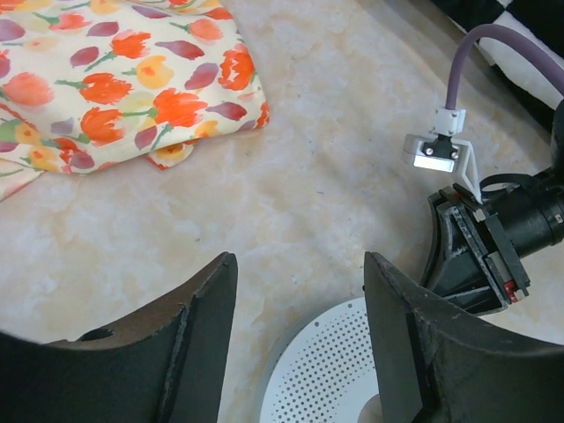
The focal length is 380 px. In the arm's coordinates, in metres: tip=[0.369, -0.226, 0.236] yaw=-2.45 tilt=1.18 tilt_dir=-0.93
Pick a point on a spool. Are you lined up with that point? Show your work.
Spool: at (327, 380)
Going straight down, the gripper lands at: (269, 302)
Offset right in the picture ≈ 0.042 m
Offset up in the picture ≈ -0.061 m
Picture right, in the arm's axes = (cos(yaw), sin(yaw)) = (cos(-2.45), sin(-2.45)) = (-0.770, -0.638)
Picture up, in the arm's axes = (-sin(yaw), cos(yaw)) = (0.638, -0.770)
Move = offset right × picture right + offset up × picture up = 0.042 × (-0.770, -0.638) + (-0.061) × (0.638, -0.770) = (-0.071, 0.020) m
Goal = tip + move = (0.369, -0.226) + (-0.071, 0.020) = (0.298, -0.206) m
Length of the move = √((-0.071)² + 0.020²) = 0.074 m
Lined up (within 0.02 m)? 0.074 ≥ 0.02, so no
